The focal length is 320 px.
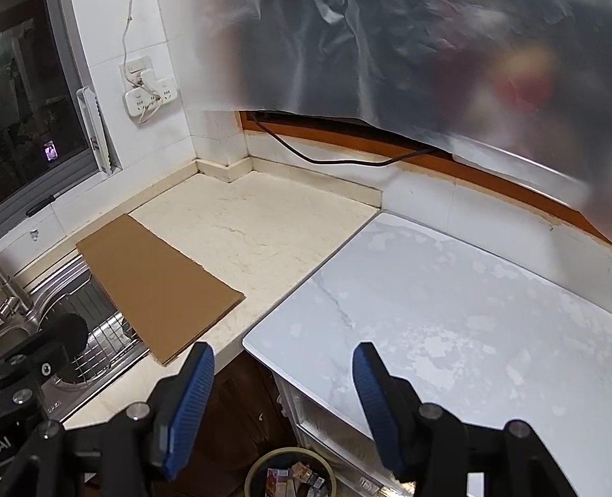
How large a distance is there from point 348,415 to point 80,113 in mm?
912

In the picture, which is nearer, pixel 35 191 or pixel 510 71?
pixel 510 71

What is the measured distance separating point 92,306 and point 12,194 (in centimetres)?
42.5

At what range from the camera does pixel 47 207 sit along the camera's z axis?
0.619 metres

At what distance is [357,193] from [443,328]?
343 mm

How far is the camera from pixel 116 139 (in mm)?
659

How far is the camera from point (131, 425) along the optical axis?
2.55 inches

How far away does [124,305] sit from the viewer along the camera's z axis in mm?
474

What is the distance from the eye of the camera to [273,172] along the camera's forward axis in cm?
79.3

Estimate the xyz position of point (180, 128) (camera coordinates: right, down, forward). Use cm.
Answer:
(-33.9, -33.4, 78.7)

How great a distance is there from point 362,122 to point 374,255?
22.8 centimetres

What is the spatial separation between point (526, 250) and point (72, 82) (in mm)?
1074

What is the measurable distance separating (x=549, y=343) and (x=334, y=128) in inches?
21.04

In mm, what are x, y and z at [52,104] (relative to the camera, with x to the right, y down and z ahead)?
(-653, -393, 579)

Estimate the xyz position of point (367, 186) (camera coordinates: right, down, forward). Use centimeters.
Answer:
(12.2, -12.4, 62.3)

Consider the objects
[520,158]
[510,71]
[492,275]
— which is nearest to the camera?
[510,71]

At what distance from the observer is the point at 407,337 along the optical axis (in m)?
0.398

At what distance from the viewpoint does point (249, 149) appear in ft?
2.643

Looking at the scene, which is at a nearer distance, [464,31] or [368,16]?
[464,31]

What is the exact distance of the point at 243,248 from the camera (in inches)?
22.53

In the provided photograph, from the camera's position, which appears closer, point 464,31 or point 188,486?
point 464,31

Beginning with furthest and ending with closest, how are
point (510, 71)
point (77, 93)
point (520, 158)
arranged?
1. point (77, 93)
2. point (520, 158)
3. point (510, 71)

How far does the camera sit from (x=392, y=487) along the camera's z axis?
45.0cm
